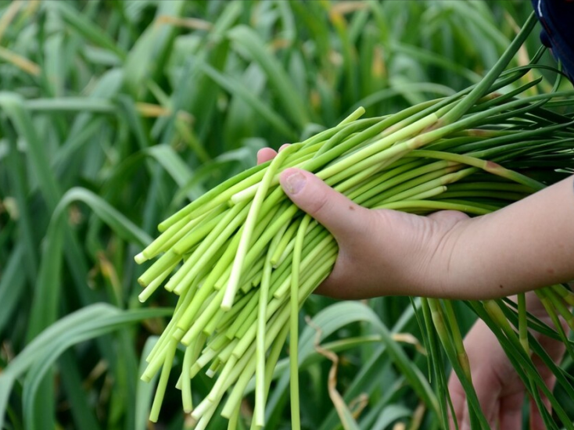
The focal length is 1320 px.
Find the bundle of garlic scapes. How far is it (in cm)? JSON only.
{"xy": [292, 252], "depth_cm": 76.6}
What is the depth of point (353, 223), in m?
0.76
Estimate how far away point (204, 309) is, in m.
0.75
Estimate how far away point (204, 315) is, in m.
0.73
